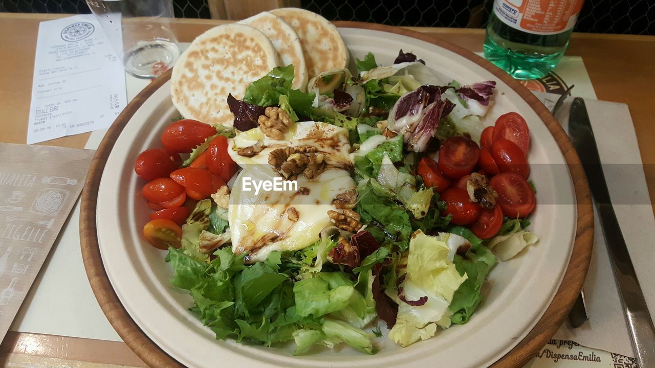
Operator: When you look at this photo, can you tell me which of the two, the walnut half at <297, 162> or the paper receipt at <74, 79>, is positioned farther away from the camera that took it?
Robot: paper receipt
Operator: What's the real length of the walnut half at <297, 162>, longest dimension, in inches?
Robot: 1.4
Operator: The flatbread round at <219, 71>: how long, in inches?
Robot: 3.4
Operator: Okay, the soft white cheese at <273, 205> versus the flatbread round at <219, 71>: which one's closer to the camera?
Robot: soft white cheese
